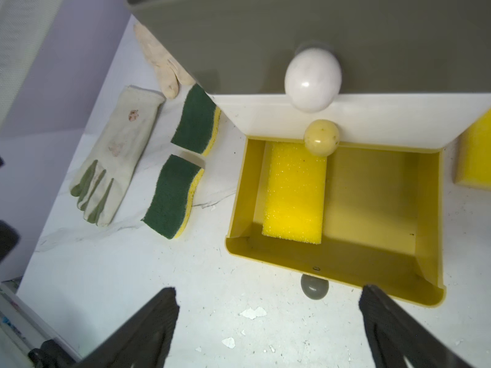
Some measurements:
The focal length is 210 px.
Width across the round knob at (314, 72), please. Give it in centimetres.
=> I'd put it at 2.7 centimetres.
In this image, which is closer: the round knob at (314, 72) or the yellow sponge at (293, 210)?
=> The round knob is nearer.
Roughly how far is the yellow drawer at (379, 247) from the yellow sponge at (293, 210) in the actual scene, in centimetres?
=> About 10.2 centimetres apart.
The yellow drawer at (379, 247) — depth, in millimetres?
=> Looks like 230 millimetres.
